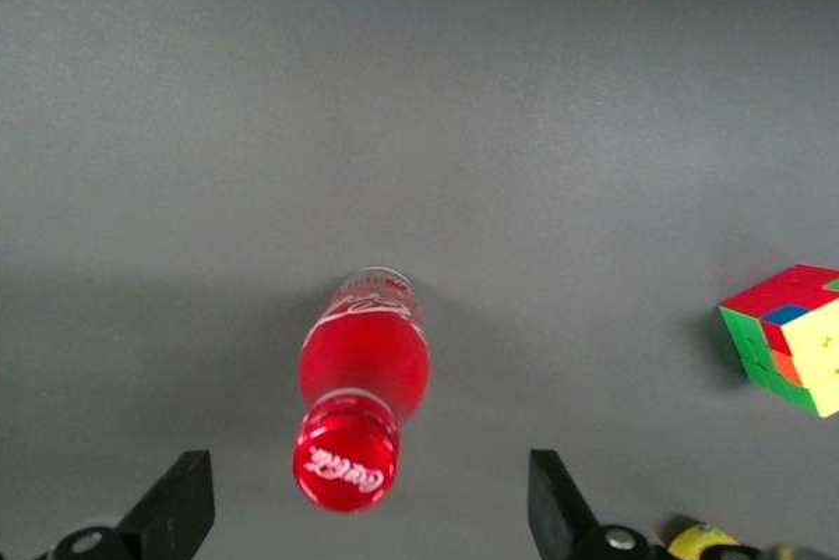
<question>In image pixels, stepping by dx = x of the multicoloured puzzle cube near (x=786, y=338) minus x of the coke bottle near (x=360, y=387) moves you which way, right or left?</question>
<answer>right</answer>
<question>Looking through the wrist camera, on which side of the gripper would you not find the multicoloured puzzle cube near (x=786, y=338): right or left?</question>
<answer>left</answer>
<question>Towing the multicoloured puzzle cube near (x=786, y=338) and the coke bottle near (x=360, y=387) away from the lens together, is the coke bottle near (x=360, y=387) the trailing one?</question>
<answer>yes</answer>
